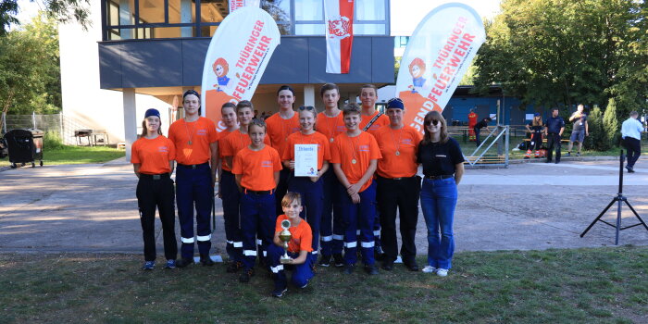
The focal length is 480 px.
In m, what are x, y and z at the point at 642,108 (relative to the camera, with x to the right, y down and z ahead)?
(17.62, -2.94, 26.67)

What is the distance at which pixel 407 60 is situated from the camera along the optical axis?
7746 mm

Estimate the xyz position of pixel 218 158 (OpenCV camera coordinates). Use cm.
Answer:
(-120, -4, 551)

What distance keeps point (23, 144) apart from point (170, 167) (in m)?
13.2

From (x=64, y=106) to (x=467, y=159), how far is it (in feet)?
77.0

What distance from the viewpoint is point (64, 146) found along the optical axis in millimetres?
26281

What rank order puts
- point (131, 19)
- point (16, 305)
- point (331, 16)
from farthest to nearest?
point (131, 19), point (331, 16), point (16, 305)

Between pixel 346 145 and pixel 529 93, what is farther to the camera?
pixel 529 93

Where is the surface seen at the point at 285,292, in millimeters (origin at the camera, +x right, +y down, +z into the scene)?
(-371, 1264, 4656)

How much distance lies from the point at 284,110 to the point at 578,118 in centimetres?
1676

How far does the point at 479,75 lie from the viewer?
33062mm

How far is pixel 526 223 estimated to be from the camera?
7.59 meters

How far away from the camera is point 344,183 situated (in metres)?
5.05

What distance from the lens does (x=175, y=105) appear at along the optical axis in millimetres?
15102

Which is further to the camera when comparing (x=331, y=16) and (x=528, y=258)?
(x=331, y=16)

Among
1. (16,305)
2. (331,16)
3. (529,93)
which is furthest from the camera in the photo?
(529,93)

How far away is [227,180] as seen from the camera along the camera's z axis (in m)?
5.42

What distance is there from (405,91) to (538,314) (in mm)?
4390

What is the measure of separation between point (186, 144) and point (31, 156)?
43.5 ft

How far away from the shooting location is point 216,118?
6.93m

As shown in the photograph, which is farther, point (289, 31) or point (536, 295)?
point (289, 31)

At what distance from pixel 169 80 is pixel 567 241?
47.4ft

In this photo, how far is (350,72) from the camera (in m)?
17.4
